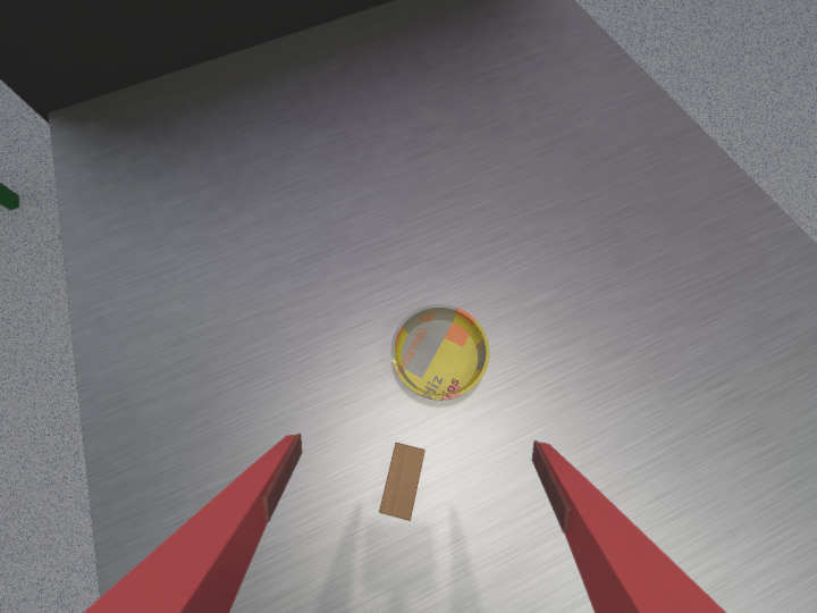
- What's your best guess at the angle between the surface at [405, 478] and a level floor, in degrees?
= 0
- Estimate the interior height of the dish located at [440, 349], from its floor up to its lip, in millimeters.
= 22
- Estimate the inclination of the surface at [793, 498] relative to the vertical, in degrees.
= 90
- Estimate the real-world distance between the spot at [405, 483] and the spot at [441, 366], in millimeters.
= 114
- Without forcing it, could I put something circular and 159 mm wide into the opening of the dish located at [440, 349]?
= no
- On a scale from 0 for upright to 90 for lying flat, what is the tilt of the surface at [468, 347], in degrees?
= 90
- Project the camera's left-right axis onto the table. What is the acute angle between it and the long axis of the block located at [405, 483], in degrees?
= 77
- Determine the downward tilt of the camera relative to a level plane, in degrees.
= 67
